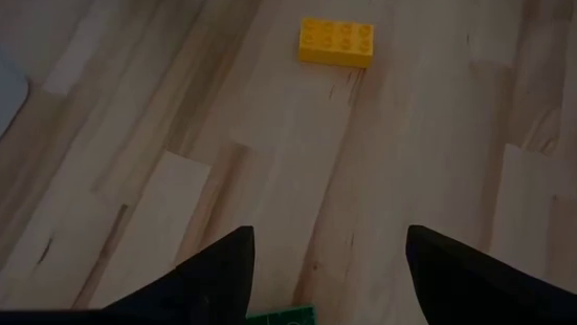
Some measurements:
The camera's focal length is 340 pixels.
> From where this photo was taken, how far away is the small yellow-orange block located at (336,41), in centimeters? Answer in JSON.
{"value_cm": 28.9}
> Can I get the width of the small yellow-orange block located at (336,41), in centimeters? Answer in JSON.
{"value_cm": 3.6}
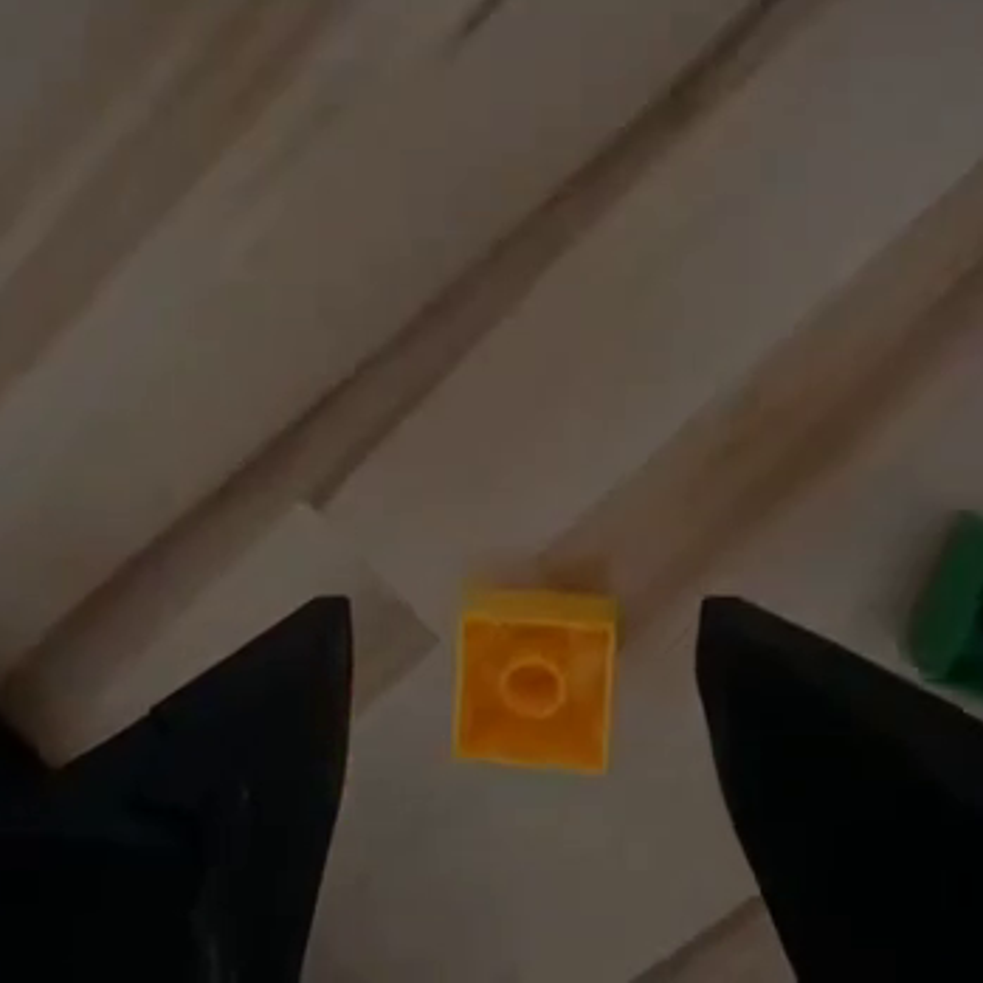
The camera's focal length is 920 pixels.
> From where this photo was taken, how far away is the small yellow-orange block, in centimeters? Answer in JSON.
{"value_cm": 18.6}
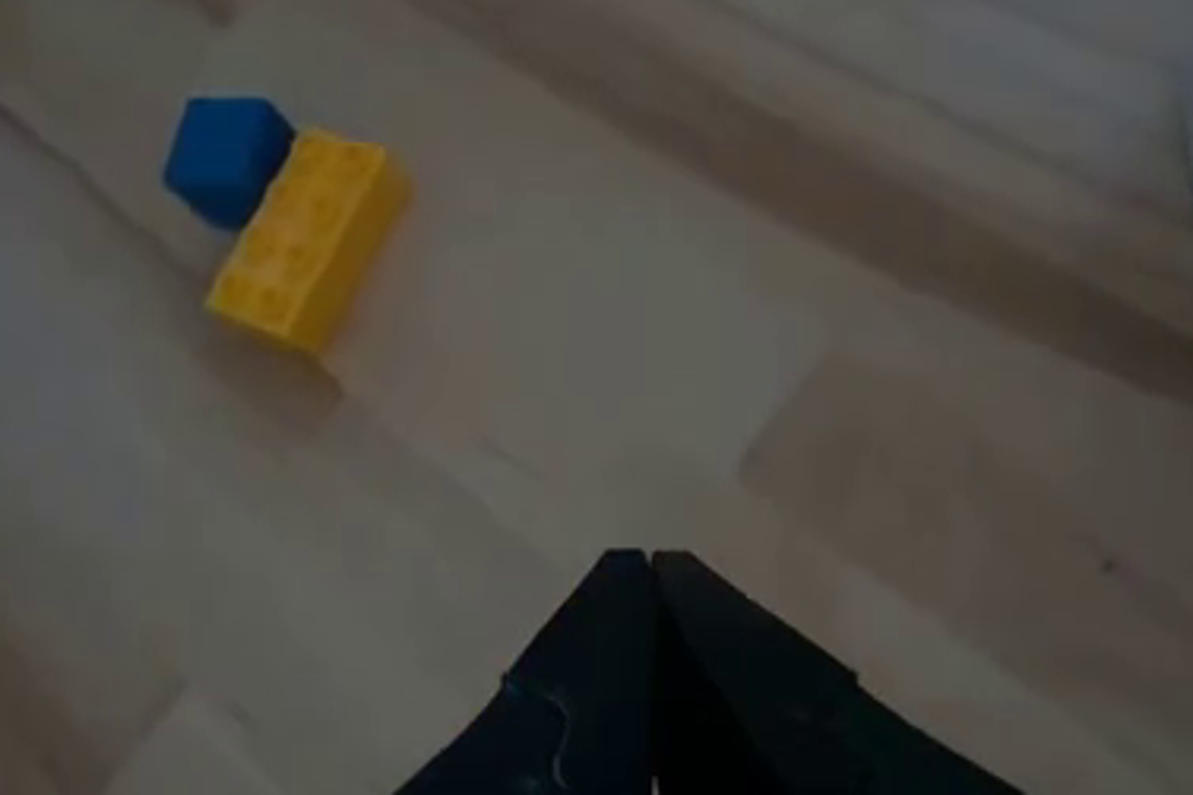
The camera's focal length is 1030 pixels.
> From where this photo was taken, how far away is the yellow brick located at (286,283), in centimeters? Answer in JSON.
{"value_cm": 29.7}
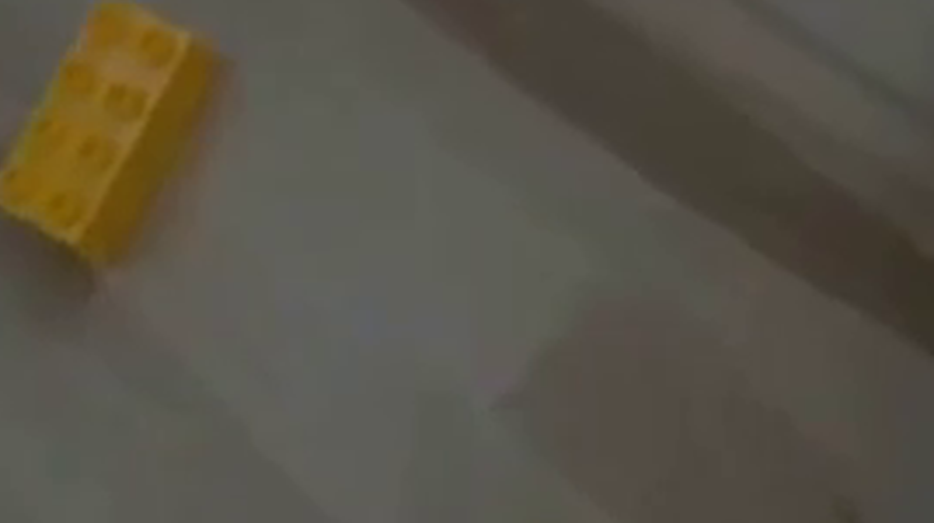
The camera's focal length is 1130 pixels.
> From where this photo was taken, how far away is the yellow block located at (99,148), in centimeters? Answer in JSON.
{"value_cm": 29.2}
